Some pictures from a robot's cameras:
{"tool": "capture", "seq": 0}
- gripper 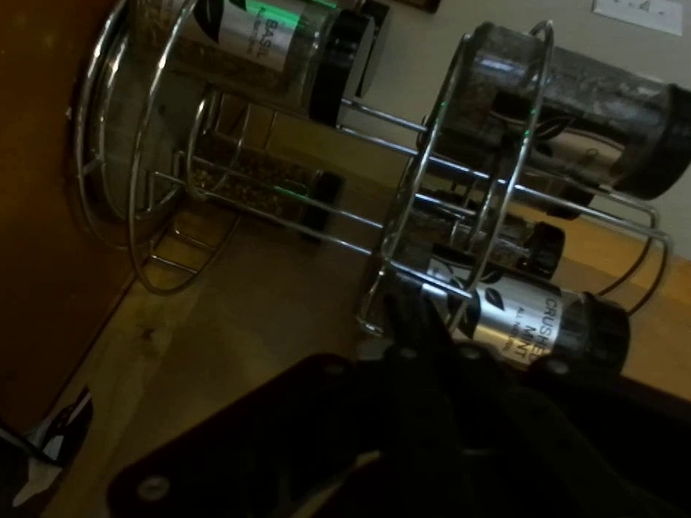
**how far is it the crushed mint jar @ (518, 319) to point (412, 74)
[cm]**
45.1 cm.

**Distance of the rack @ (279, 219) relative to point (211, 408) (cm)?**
11.8 cm.

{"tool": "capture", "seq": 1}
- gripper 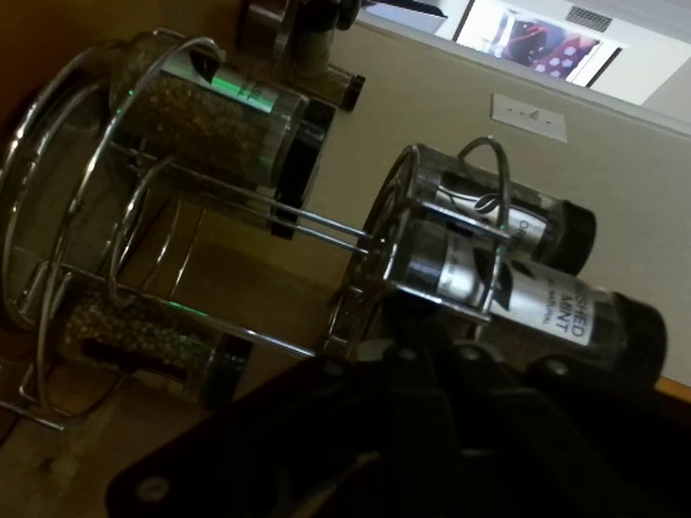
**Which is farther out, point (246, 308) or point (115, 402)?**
Point (246, 308).

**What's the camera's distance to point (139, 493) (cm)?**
8.2 cm.

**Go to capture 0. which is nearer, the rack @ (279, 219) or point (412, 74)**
The rack @ (279, 219).

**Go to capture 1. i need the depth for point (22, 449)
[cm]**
26.1 cm.

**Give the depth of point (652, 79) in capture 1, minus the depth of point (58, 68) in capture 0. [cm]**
239.1 cm.

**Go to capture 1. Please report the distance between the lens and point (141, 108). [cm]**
20.3 cm.

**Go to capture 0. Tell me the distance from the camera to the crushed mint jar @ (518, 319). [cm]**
19.8 cm.

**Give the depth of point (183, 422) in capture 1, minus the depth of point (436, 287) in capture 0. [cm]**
10.8 cm.

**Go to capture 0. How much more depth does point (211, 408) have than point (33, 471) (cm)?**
13.5 cm.

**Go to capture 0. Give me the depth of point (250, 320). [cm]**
34.0 cm.

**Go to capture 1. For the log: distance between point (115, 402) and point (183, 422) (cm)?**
4.0 cm.

